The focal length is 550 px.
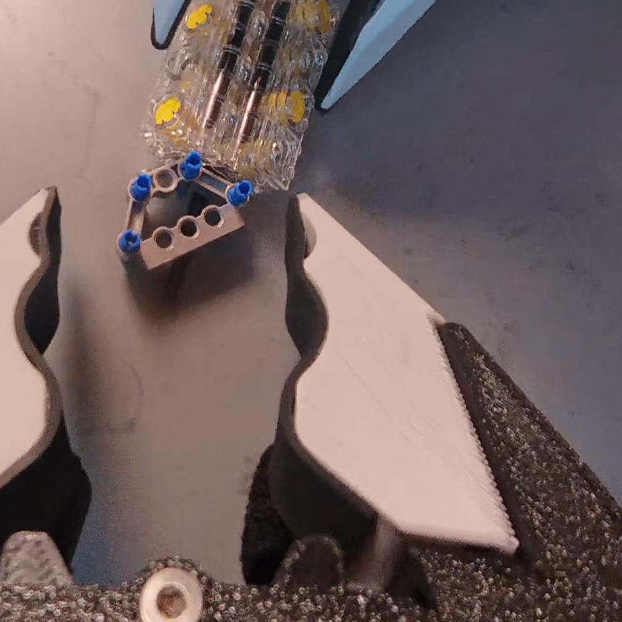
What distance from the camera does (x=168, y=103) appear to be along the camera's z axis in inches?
5.81

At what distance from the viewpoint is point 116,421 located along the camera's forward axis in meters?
0.157

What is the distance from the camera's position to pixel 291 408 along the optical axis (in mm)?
82

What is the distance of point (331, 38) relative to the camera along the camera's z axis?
0.173m

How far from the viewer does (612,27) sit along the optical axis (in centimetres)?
23.8

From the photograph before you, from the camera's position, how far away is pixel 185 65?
0.150 m

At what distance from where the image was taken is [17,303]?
8.6 cm

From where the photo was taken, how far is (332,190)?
0.189m

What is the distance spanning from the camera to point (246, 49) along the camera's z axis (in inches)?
6.26
